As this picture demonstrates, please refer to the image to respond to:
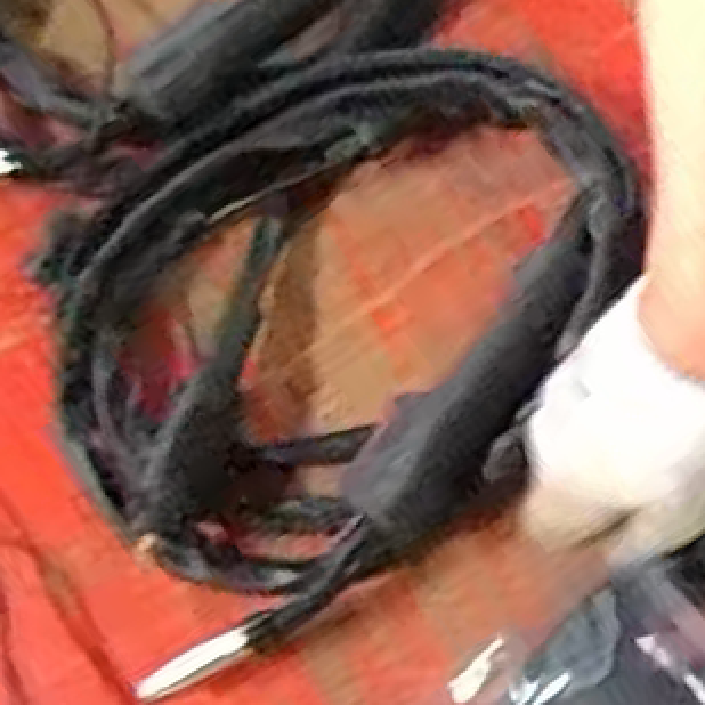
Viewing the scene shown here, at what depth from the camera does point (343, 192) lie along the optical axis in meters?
0.68

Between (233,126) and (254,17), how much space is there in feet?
0.19

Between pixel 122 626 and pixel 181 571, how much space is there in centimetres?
4.1

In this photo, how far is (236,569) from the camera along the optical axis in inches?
25.15

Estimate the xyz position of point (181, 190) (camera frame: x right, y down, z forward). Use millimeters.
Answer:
(-81, -78, 675)

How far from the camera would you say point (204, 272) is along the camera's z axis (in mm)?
679

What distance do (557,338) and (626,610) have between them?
0.413 feet

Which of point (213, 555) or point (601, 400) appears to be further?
point (213, 555)

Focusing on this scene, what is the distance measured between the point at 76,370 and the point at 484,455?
0.657 ft

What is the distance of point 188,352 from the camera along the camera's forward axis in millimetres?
680

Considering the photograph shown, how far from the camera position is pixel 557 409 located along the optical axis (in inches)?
22.10

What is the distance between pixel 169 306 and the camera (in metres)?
0.68

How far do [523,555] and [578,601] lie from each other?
0.119ft

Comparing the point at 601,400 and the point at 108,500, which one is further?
the point at 108,500

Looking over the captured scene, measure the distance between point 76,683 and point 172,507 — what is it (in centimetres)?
9.5

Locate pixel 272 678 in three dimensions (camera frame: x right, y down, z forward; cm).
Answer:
(-3.6, 14.9, 62.7)

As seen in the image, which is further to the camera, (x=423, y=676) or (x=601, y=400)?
(x=423, y=676)

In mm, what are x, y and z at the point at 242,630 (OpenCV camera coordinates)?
(-47, 122, 601)

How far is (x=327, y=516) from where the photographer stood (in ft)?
2.12

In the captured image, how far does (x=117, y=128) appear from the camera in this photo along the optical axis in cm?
69.2

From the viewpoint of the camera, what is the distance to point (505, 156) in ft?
2.22
